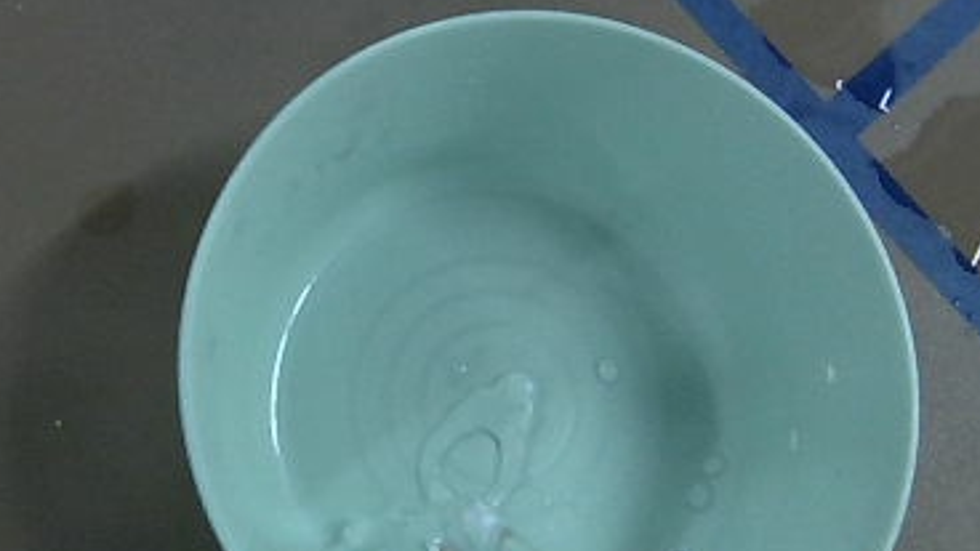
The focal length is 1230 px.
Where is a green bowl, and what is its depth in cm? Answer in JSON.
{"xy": [539, 307], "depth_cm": 24.1}
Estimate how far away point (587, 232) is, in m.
0.243
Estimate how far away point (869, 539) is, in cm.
19.9
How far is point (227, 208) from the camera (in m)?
0.193
